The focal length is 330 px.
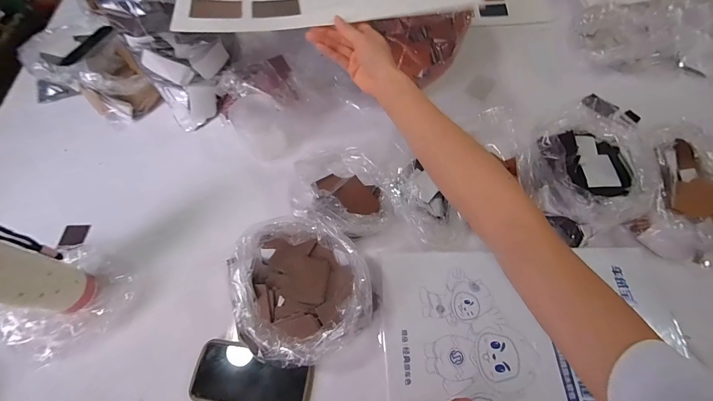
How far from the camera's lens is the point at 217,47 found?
633mm

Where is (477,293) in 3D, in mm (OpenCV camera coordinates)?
(182, 140, 498)

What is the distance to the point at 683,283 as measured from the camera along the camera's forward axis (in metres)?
0.53

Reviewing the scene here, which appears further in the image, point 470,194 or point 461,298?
point 461,298

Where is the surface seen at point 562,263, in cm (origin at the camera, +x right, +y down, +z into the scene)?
(17.9, 5.5, 28.6)

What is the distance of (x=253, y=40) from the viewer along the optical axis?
0.72 m

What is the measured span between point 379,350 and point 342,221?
0.20m

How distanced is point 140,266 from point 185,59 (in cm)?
38.3

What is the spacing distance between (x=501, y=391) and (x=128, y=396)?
0.54 m

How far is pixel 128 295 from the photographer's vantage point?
1.748ft

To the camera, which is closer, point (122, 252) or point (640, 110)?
point (122, 252)

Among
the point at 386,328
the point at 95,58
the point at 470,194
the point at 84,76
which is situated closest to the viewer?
the point at 470,194

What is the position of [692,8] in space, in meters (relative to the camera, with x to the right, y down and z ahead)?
(0.756, -0.431, 0.743)

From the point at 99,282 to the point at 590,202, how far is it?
797 millimetres

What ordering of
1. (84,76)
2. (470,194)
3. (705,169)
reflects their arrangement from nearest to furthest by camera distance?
(470,194) < (705,169) < (84,76)

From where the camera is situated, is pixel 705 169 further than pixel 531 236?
Yes

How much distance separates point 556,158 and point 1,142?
1106 mm

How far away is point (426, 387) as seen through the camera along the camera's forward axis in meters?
0.44

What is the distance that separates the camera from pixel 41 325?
49.9 cm

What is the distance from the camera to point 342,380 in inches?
18.66

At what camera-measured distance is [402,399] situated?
43.9cm

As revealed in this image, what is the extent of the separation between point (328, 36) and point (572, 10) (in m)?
0.67

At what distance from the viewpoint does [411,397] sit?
437mm
